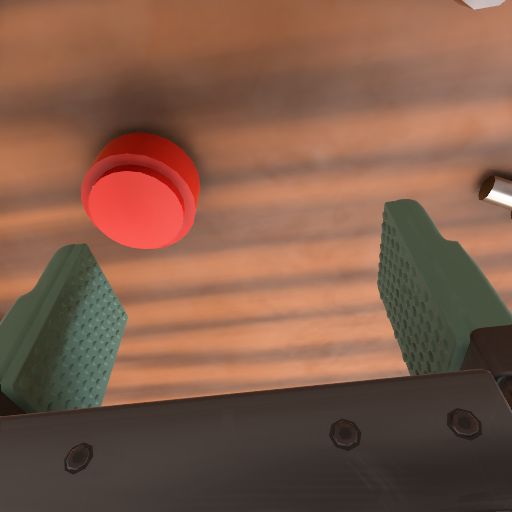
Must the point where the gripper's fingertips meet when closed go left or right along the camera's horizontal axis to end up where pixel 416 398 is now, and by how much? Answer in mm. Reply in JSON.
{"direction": "right", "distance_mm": 31}

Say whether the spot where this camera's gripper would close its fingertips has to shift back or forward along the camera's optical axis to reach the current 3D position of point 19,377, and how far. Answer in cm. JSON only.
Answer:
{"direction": "back", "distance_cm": 4.5}

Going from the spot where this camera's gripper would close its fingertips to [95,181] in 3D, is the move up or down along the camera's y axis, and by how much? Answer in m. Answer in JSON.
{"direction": "up", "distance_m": 0.036}

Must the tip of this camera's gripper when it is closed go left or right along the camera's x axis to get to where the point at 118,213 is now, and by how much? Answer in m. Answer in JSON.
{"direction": "left", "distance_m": 0.057}

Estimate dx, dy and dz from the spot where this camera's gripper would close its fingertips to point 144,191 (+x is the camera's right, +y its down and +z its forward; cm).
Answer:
(-4.3, -3.1, 3.3)

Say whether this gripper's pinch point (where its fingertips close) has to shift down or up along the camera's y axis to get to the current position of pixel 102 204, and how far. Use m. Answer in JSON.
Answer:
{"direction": "up", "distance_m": 0.026}

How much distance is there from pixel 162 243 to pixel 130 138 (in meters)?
0.050

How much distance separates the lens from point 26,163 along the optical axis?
0.192 meters

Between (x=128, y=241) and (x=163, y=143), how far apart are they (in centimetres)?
4.9

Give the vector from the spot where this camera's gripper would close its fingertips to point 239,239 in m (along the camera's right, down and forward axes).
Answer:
(-0.005, -0.013, 0.095)

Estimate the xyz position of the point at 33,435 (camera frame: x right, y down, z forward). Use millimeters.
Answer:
(-39, 31, 66)

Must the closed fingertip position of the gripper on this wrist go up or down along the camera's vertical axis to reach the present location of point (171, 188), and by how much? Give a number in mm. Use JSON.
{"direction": "up", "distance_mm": 33}

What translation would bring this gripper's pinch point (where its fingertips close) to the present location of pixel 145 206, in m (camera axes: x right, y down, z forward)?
(-0.044, -0.026, 0.038)

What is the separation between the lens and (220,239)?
22.6 centimetres

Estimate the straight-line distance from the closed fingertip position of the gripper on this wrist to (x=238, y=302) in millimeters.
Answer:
134

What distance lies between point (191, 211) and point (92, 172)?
46 mm

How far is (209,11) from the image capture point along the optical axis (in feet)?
0.495

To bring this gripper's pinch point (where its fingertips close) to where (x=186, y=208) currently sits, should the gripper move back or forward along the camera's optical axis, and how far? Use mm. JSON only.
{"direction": "forward", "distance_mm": 46}

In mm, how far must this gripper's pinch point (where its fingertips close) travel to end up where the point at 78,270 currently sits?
52

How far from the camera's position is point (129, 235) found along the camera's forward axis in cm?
17.9
